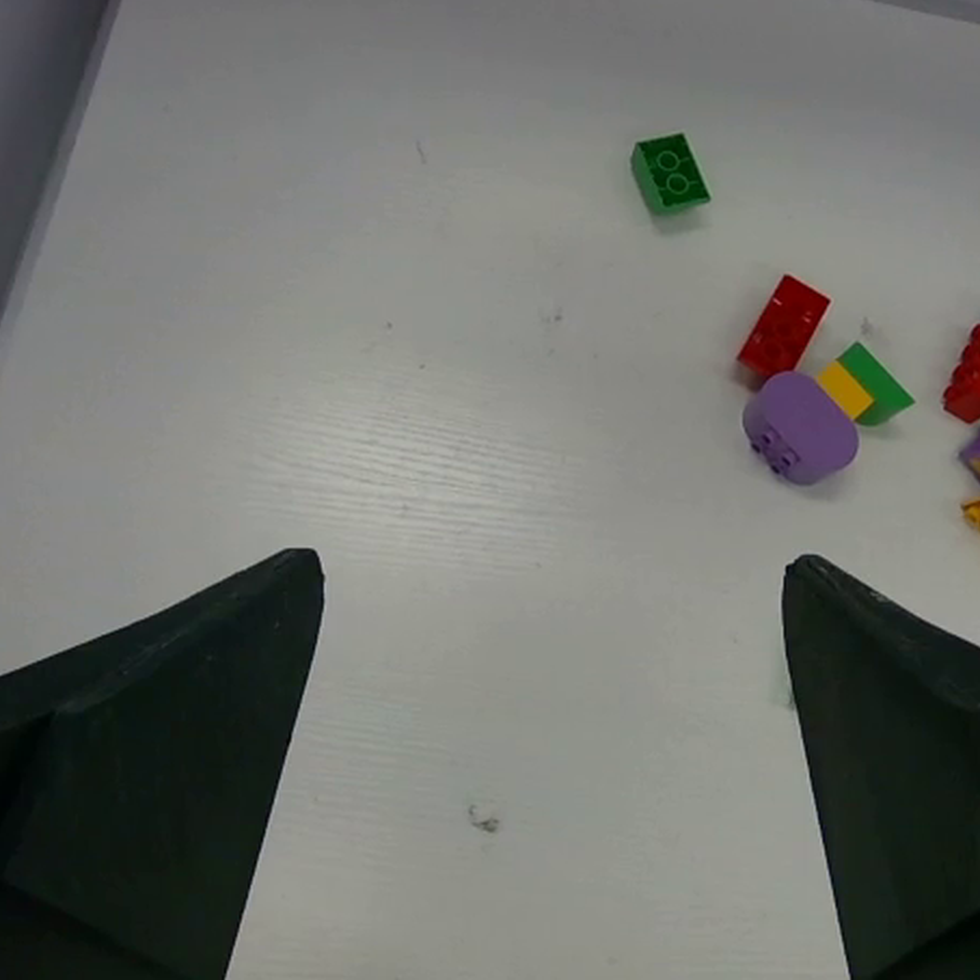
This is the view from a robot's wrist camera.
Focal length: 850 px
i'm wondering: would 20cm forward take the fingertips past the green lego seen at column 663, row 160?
No.
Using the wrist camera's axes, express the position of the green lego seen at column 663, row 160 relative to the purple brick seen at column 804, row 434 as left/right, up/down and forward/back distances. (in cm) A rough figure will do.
7 to the left, 17 up, 5 forward
